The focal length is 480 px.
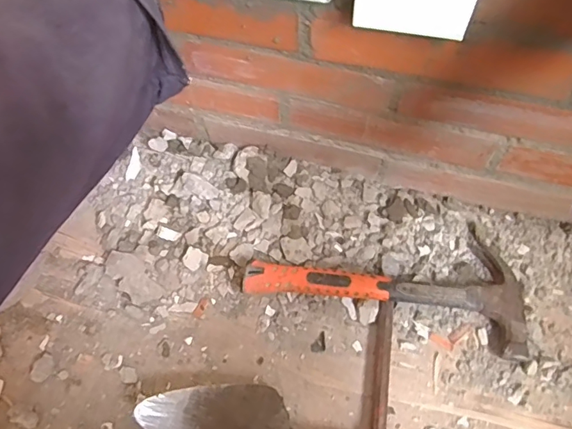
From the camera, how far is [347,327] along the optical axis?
561 mm

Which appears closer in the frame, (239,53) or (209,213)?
(239,53)

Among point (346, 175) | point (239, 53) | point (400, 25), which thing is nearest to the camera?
point (400, 25)

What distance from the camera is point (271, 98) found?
54.0cm

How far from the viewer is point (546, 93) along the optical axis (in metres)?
0.43

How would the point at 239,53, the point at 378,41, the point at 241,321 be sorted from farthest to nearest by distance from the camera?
the point at 241,321 > the point at 239,53 > the point at 378,41

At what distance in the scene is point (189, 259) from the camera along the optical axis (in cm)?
58.0

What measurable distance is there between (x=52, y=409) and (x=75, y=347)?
6.7cm

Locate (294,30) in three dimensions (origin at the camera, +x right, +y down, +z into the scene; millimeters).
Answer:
(8, -168, 431)

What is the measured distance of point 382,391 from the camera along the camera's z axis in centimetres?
51.7

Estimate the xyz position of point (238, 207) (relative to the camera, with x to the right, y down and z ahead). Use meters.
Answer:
(-0.061, -0.009, 0.615)

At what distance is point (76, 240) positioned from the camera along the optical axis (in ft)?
2.01

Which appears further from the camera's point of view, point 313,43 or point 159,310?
point 159,310

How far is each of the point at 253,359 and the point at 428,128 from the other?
1.053 ft

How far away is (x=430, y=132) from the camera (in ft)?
1.72

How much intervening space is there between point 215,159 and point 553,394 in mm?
480

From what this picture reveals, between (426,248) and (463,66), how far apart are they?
0.777ft

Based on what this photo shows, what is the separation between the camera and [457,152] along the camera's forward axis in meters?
0.54

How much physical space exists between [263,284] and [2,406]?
1.054 feet

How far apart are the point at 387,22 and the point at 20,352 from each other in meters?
0.53

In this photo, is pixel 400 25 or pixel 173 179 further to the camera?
pixel 173 179

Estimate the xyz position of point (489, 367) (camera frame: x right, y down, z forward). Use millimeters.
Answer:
(223, 168, 537)

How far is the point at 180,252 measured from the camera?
0.60m
